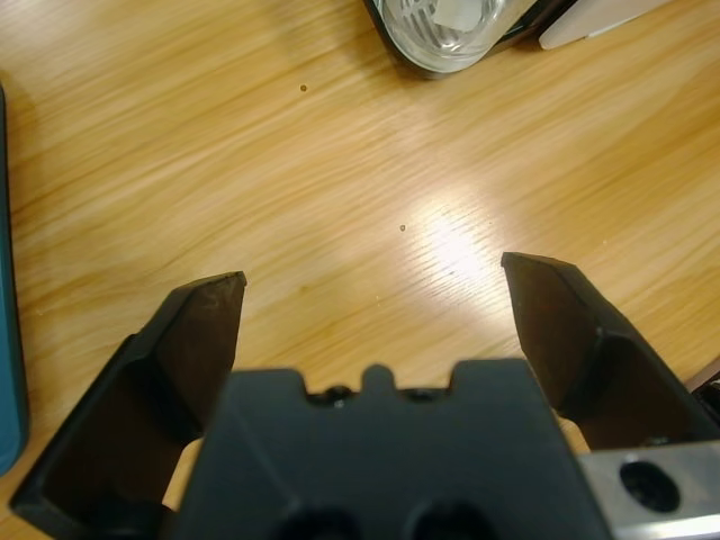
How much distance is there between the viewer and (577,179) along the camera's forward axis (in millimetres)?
229

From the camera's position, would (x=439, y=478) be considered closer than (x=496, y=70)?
Yes

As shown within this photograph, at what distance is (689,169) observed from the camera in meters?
0.243

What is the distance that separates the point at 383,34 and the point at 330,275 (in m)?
0.134

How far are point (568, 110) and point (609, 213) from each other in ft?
0.250

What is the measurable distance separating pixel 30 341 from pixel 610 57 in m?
0.403

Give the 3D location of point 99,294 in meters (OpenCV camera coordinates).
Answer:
(-0.151, 0.001, 0.187)

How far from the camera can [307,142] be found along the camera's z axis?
197 millimetres

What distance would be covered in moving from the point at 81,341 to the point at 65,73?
146 millimetres

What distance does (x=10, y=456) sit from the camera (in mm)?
181

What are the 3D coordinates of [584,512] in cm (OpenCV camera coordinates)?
(2.5, 2.6, 3.9)

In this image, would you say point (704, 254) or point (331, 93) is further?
point (704, 254)

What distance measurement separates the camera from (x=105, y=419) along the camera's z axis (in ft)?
0.208

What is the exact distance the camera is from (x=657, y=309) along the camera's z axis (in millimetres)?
252

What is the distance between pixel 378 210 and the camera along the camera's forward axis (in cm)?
20.9

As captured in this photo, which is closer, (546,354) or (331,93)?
(546,354)

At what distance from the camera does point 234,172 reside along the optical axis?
19.2 cm
